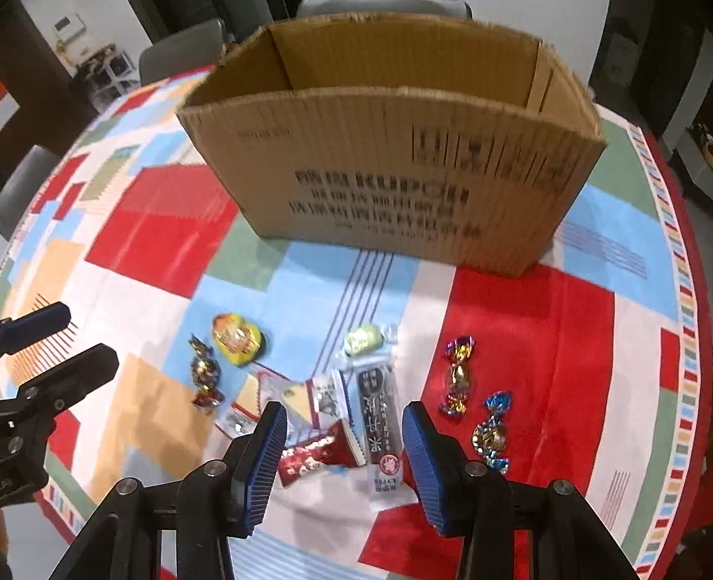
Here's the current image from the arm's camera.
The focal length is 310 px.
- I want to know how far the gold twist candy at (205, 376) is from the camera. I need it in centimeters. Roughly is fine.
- 21 centimeters, roughly.
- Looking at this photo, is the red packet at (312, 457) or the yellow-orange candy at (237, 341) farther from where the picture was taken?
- The yellow-orange candy, it's more distant.
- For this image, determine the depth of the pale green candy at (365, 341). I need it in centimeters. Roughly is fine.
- Maybe 21 centimeters.
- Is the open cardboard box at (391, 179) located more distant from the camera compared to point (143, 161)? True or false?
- false
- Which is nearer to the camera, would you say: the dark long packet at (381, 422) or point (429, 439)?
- Point (429, 439) is closest.
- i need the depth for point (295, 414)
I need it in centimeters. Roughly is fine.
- That's 20 centimeters.
